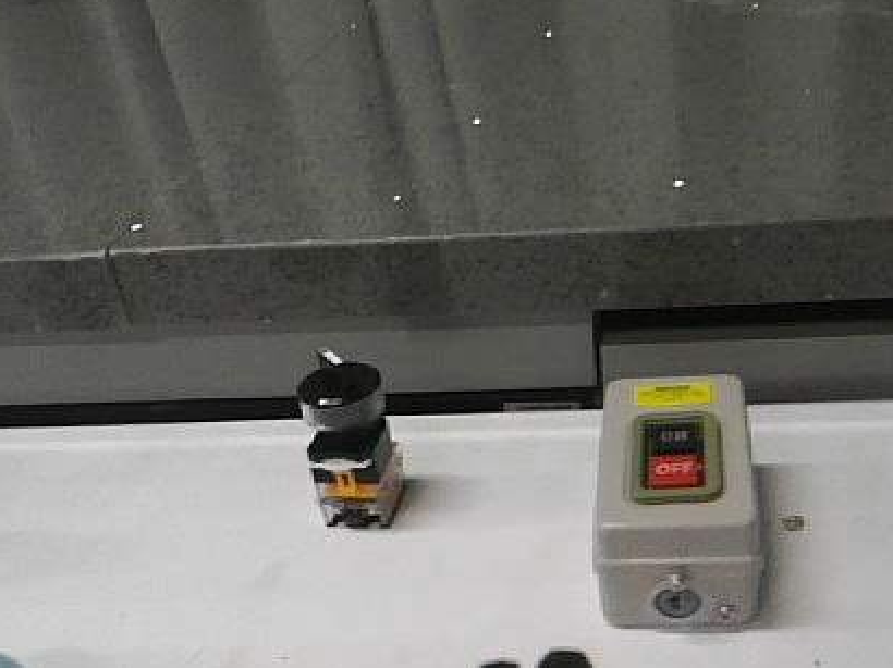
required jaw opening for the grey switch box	56 mm
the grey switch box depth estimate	367 mm
